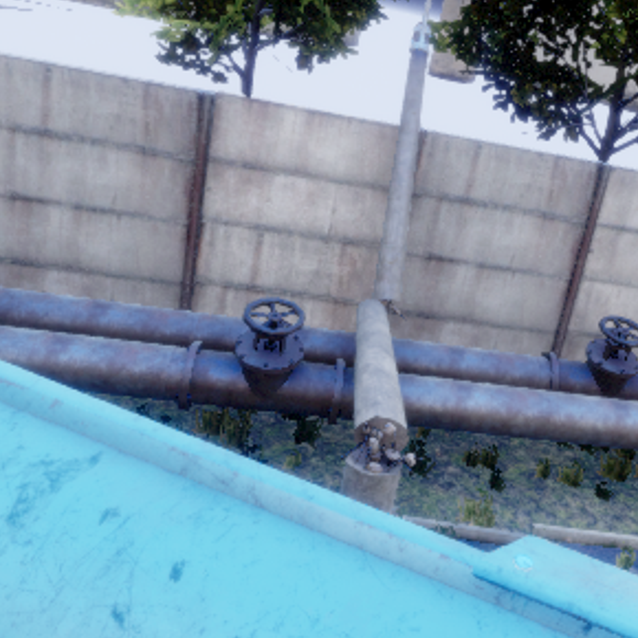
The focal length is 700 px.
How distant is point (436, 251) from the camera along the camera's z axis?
10540mm

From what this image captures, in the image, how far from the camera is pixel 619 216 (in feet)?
33.2

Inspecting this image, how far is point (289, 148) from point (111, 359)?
12.4 feet

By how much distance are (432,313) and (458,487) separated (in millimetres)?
3080

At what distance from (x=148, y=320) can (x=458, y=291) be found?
454cm

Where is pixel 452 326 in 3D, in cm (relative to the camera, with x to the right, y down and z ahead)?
(215, 10, 1106)

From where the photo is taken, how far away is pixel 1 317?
892cm

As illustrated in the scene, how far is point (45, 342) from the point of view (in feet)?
26.7

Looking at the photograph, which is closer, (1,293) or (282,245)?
(1,293)

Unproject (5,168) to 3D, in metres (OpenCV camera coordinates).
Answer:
(-4.08, -2.10, 10.21)

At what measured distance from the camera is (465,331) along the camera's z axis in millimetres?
11079

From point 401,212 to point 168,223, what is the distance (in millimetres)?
3368

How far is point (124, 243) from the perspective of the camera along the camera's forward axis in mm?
10630

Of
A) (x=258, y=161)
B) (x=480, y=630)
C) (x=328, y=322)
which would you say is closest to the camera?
(x=480, y=630)

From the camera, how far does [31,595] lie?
12.4 ft

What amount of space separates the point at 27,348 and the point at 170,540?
4900mm

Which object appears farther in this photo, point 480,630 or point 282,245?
point 282,245

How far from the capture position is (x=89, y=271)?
10867mm

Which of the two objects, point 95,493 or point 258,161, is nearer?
point 95,493

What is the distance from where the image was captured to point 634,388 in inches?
357

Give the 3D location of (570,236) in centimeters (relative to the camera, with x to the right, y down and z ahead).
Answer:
(391, -127, 1033)

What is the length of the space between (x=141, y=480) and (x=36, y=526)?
0.50 m

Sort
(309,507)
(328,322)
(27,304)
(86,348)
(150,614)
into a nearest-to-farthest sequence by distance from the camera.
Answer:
(150,614) → (309,507) → (86,348) → (27,304) → (328,322)
